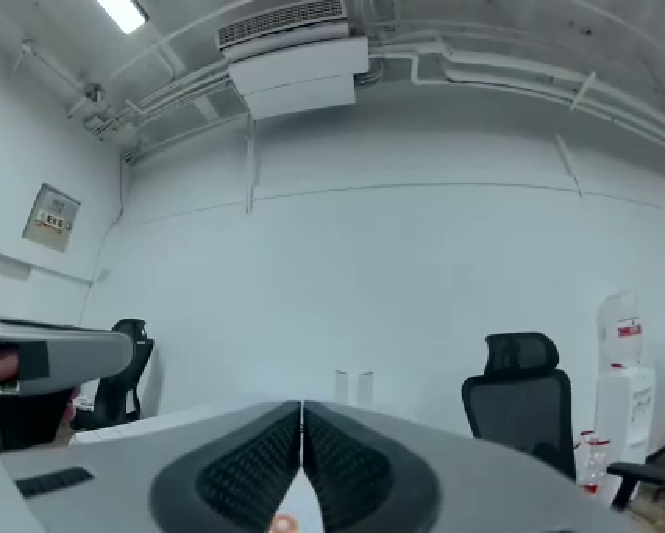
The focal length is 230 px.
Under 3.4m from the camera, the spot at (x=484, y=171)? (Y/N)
Y
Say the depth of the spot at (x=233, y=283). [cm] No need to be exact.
It's about 145cm away.
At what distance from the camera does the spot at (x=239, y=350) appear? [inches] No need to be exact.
I'd say 51in.
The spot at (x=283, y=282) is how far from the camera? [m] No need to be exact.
The spot at (x=283, y=282) sits about 1.41m away.
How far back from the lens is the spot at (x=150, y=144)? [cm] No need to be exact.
Around 203cm.
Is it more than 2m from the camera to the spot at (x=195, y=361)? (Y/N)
N
